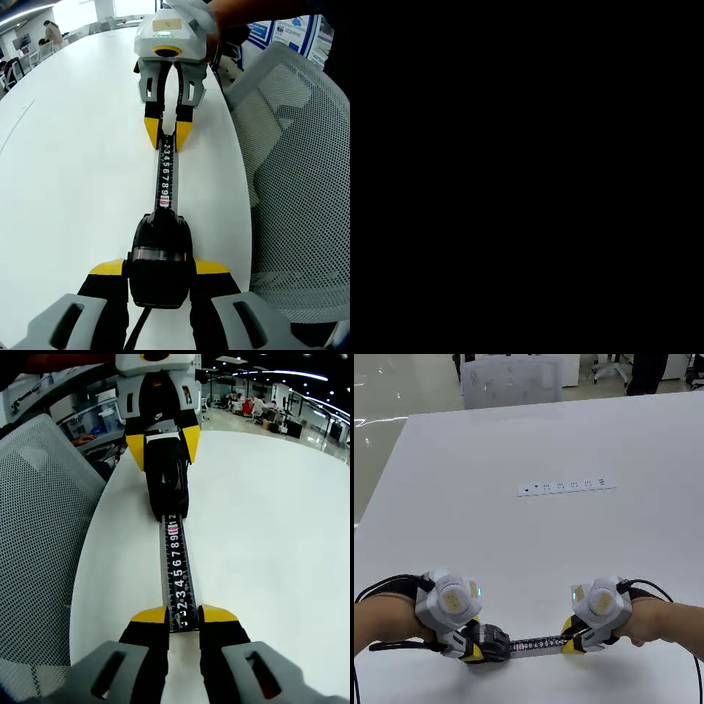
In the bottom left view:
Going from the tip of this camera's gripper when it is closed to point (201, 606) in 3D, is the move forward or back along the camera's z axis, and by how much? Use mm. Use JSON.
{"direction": "back", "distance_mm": 23}

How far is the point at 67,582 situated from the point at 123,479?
201 mm

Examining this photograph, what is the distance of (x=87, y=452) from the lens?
1.331 metres

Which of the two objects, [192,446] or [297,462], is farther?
[297,462]

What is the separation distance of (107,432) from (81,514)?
0.967 m

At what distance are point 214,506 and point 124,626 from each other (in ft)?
0.579

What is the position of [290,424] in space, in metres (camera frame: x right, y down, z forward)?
(3.146, -3.019, 2.632)

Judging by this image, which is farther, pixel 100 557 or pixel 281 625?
pixel 100 557

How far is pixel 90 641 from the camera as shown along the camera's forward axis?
103mm

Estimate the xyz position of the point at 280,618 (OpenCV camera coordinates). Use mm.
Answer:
(98, 84, 102)

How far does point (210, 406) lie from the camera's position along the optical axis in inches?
182.68

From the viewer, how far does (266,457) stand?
307 millimetres

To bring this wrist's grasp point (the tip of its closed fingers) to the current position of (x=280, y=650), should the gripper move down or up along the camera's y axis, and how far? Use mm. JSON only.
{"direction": "down", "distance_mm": 44}

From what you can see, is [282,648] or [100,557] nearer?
[282,648]

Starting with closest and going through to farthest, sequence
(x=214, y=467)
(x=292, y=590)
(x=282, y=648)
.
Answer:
(x=282, y=648), (x=292, y=590), (x=214, y=467)

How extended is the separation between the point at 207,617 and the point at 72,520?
0.229m

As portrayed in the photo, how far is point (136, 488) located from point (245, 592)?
21.6 cm

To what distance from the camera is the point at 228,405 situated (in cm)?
407.9

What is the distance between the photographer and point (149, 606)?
127 millimetres

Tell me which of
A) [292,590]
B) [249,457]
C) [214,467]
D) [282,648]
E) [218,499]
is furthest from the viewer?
[249,457]

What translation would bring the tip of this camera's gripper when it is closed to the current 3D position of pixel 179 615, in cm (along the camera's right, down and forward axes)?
(-1.0, 0.0, -1.8)

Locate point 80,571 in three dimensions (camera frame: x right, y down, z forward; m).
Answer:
(-0.114, 0.049, 0.155)

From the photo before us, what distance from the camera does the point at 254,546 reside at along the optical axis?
15.6cm

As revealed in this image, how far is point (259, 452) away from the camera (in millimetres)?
326

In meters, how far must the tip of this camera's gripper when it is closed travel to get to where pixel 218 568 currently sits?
0.047

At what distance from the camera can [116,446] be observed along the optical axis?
137.1cm

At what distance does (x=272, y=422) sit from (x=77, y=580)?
5008 mm
